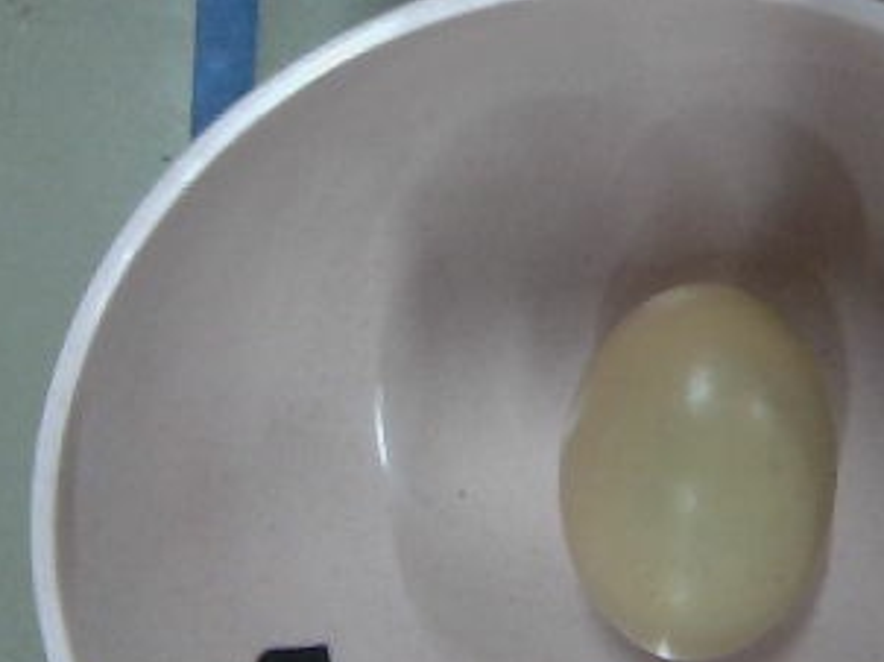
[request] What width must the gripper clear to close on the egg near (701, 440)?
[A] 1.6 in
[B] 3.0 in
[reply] A
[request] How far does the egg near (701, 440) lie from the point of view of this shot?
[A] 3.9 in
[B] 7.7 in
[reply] B
